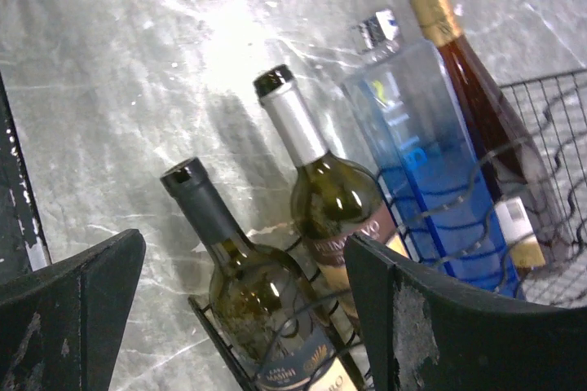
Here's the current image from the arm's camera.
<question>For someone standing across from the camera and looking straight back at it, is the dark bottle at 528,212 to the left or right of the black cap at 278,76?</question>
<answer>left</answer>
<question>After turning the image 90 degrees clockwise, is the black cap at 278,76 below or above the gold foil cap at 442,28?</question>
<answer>above</answer>
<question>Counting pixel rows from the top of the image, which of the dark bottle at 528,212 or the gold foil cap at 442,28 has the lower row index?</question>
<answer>the gold foil cap</answer>
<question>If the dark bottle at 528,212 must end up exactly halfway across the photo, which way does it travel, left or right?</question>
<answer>left</answer>
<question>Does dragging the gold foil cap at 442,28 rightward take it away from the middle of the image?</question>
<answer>yes</answer>
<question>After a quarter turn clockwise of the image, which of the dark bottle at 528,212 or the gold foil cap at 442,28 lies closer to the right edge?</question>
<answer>the gold foil cap</answer>
